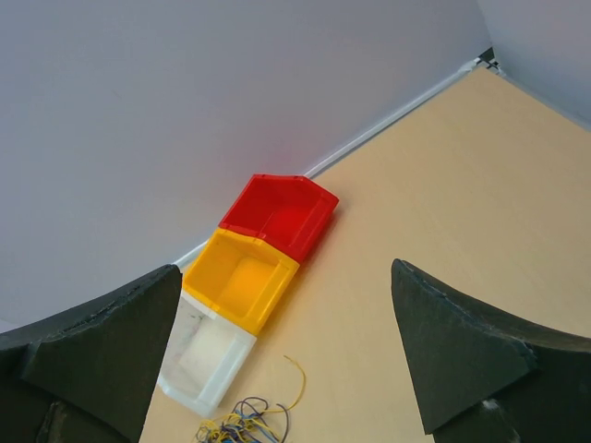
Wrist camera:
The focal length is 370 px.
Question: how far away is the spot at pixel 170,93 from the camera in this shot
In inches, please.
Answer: About 22.9 in

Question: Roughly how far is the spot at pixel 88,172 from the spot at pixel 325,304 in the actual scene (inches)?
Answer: About 19.1 in

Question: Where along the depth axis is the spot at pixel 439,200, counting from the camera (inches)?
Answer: About 19.0 in

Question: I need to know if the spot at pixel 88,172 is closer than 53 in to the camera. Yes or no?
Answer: Yes

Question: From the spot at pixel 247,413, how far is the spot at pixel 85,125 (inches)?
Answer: About 20.2 in

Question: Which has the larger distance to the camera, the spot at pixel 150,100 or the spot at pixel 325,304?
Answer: The spot at pixel 150,100

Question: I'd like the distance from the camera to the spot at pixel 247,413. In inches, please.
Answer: About 18.6 in

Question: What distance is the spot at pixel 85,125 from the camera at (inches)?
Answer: About 23.4 in

